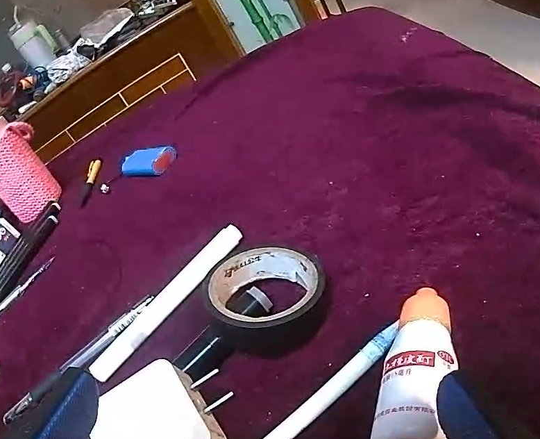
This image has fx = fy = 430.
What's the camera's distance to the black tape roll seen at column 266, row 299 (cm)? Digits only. 20.7
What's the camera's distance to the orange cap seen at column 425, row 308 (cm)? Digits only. 15.2
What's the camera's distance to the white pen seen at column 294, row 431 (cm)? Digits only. 15.3
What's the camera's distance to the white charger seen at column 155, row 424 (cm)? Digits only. 15.5
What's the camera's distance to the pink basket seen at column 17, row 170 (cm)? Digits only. 48.6
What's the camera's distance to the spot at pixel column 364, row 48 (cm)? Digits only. 43.0
